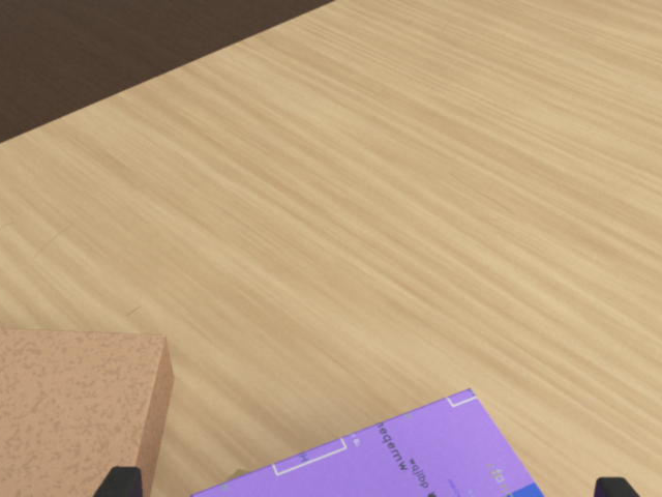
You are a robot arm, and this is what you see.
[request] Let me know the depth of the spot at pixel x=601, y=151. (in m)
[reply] 0.332 metres
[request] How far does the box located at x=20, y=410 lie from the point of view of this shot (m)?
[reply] 0.173 metres
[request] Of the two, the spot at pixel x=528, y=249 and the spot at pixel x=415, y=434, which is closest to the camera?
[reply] the spot at pixel x=415, y=434
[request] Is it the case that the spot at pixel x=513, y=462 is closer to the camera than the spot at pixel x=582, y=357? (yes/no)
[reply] yes
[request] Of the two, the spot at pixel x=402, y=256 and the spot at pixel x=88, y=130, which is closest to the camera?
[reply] the spot at pixel x=402, y=256
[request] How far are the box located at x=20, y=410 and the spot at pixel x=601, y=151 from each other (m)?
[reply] 0.298 metres
